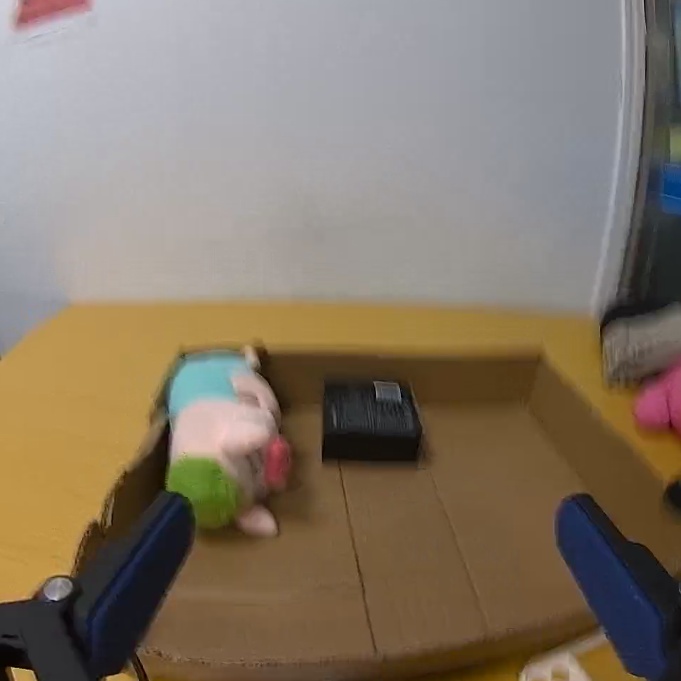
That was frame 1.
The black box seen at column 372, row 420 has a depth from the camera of 0.43 metres.
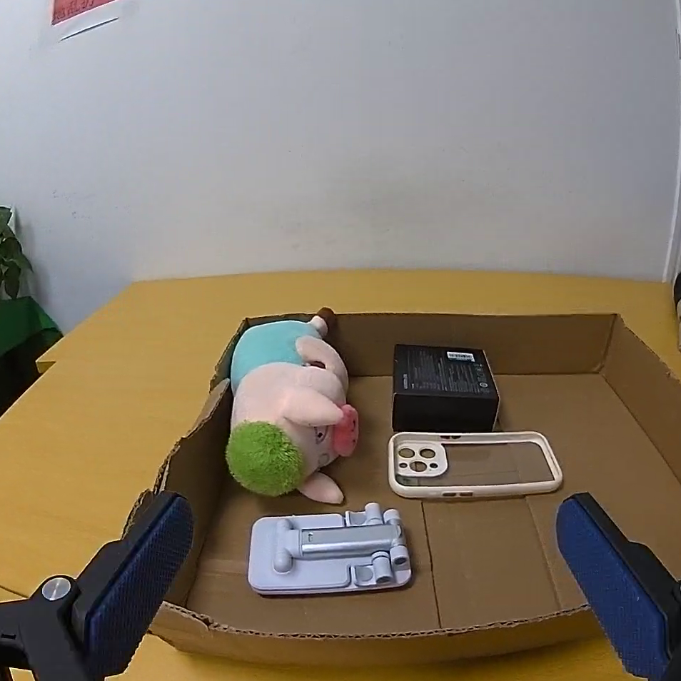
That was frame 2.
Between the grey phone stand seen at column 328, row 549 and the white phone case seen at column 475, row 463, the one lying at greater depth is the white phone case.
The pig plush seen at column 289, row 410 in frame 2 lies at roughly 0.31 metres from the camera.
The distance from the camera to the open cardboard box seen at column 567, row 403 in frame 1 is 0.47 metres.
